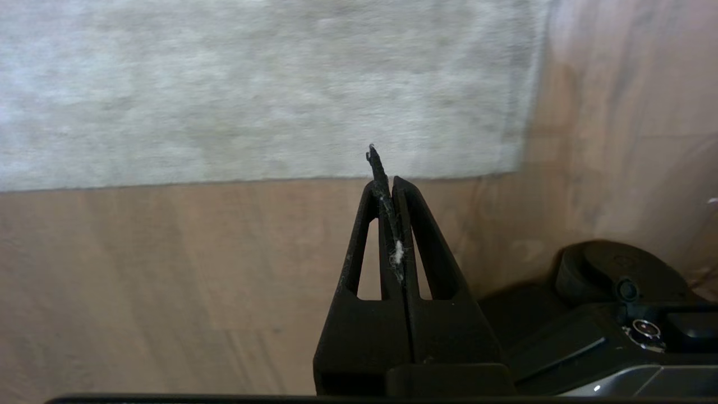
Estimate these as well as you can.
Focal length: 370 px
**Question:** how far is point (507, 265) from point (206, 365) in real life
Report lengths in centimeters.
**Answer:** 56.6 cm.

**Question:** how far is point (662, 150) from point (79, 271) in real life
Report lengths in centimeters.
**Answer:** 88.5 cm.

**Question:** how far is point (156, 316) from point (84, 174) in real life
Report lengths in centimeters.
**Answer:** 26.8 cm.

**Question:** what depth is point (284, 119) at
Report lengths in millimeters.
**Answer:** 457 mm.

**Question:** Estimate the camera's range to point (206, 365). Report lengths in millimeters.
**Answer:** 679 mm.

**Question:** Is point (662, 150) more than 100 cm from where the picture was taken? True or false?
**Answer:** False.

